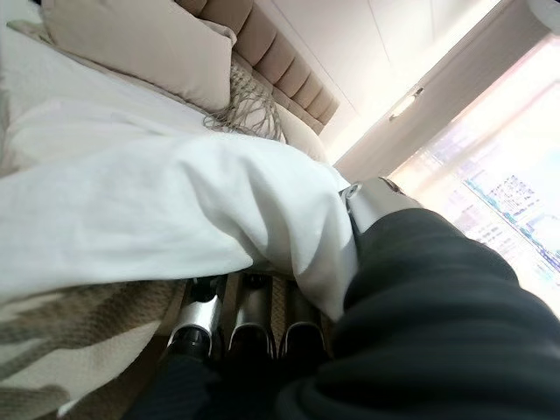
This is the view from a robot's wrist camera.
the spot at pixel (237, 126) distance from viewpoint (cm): 117.9
